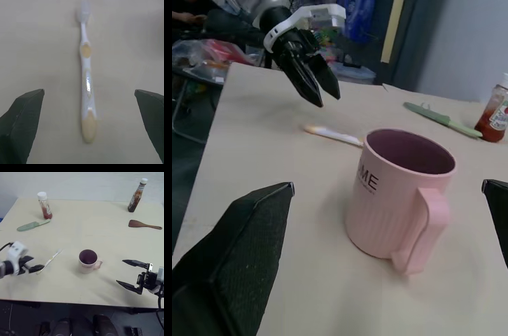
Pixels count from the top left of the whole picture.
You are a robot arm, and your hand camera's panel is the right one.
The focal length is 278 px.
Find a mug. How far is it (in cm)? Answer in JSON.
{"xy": [400, 192], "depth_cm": 20.5}
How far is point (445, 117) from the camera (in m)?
0.642
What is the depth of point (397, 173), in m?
0.199
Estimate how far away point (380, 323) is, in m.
0.196
